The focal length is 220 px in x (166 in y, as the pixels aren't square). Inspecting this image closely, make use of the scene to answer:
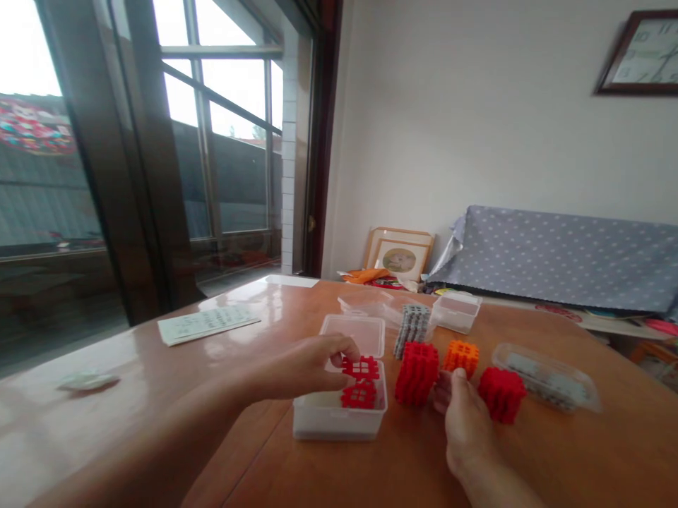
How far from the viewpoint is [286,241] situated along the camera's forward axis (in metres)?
1.821

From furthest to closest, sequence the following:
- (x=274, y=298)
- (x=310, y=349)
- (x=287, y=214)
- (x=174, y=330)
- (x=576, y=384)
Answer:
(x=287, y=214)
(x=274, y=298)
(x=174, y=330)
(x=576, y=384)
(x=310, y=349)

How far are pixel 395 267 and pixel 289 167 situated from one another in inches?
45.06

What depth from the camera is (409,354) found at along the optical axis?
33.7cm

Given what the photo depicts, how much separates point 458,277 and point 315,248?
3.416ft

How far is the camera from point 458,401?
0.855 feet

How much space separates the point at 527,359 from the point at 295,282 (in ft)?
2.611

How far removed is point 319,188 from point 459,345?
1433 mm

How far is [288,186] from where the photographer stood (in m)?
1.620

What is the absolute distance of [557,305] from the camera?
4.075ft

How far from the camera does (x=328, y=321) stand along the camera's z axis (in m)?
0.461

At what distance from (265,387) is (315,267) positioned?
151.4 cm

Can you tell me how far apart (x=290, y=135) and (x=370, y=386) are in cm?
175.4

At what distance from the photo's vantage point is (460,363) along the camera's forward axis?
380 mm

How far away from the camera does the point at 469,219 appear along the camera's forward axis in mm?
1244

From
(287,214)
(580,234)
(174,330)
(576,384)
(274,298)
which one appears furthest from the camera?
(287,214)

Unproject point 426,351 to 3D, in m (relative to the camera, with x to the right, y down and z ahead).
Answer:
(0.144, 0.215, 0.344)

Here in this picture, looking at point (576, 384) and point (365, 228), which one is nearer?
point (576, 384)

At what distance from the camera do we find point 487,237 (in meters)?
1.226

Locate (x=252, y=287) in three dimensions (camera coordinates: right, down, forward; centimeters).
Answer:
(-32.2, 17.6, 94.9)

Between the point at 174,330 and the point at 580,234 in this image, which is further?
the point at 580,234

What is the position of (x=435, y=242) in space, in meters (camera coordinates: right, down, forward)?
(0.736, -0.117, 1.611)

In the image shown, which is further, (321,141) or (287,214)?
(287,214)
